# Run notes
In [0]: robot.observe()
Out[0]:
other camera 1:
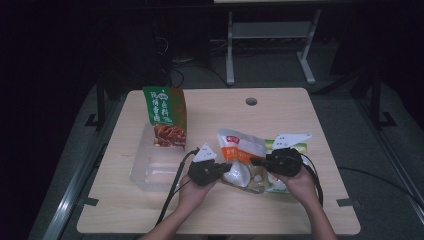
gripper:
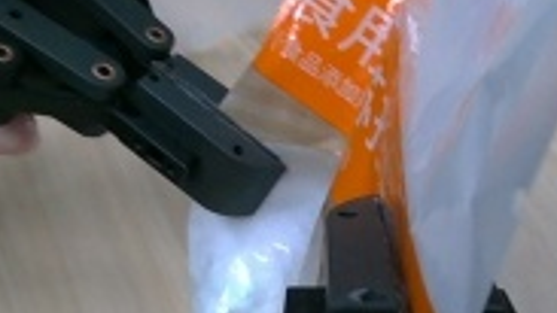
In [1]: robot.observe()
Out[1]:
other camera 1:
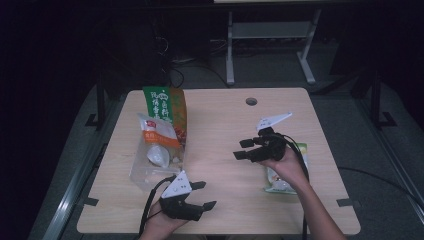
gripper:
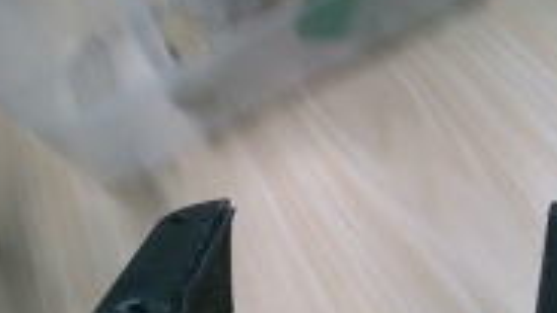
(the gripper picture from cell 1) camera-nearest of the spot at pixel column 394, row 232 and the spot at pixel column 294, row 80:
The spot at pixel column 394, row 232.
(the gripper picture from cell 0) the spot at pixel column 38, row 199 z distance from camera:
28.2 centimeters.
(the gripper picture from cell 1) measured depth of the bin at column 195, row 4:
27.6 centimeters.
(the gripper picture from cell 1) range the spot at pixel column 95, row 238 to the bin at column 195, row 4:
11.2 centimeters.
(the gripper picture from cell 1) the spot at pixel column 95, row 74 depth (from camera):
37.6 centimeters.
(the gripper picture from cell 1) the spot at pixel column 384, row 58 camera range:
31.4 centimeters.
